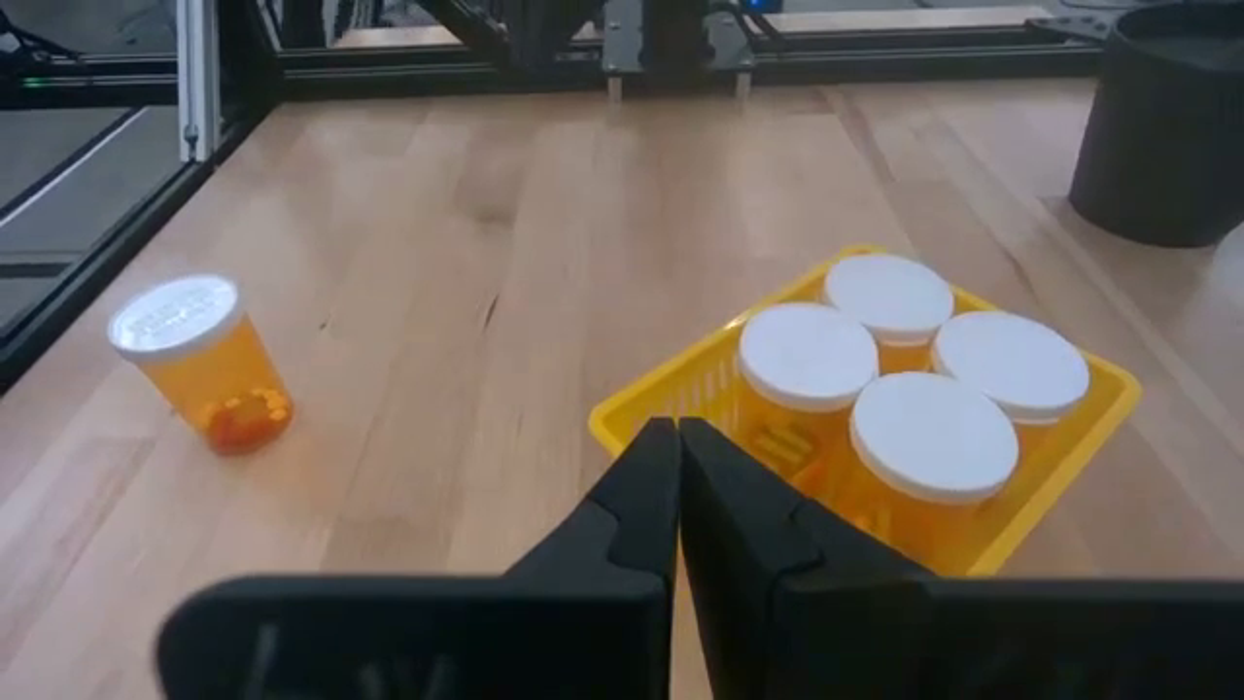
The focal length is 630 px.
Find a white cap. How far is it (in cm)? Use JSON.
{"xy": [935, 444], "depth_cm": 18.3}
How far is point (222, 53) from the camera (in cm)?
50.0
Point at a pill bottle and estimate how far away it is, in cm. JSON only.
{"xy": [183, 333], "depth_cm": 23.3}
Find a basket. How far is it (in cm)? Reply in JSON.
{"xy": [689, 387], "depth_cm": 23.2}
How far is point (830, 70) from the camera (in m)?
0.54
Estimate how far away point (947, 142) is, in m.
0.46
